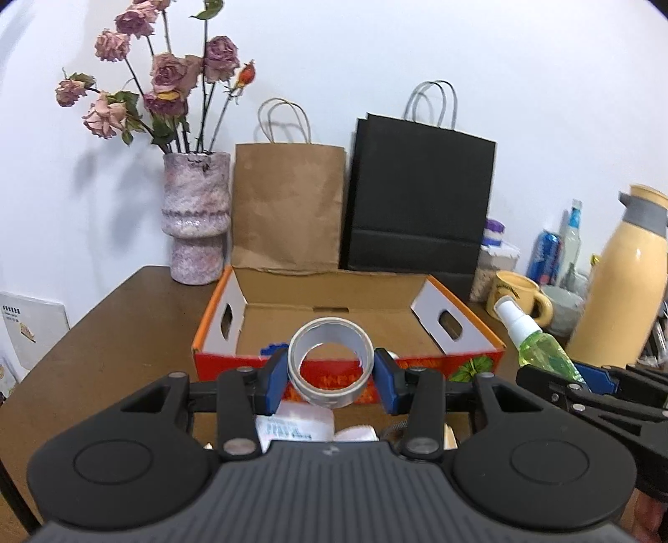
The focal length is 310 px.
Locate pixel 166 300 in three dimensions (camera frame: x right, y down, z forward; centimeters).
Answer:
(-29.0, 3.7, 49.1)

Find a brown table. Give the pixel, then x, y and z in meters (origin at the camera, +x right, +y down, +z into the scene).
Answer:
(104, 342), at (-0.323, 0.090, 0.349)

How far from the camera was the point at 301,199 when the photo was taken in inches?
22.06

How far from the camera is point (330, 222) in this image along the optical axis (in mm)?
576

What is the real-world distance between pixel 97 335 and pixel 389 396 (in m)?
0.449

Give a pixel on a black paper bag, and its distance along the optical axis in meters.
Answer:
(417,200), 0.528 meters

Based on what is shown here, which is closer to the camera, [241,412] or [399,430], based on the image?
[241,412]

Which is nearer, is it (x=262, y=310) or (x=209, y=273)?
(x=262, y=310)

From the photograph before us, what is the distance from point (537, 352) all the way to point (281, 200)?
0.492 meters

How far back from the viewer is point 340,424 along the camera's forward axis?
29.1 cm

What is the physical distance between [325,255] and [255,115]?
12.65 inches

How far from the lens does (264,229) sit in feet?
1.899

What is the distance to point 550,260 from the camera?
0.656 metres

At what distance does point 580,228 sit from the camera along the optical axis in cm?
69.1

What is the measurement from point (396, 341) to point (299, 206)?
29.7 centimetres

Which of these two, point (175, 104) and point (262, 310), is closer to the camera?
point (175, 104)

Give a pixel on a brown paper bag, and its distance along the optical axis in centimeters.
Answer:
[288,205], 56.3 centimeters

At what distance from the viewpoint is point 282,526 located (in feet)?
0.123

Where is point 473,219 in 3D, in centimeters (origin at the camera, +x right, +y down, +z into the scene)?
(26.7, -11.3, 54.2)

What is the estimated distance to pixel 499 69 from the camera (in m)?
0.528
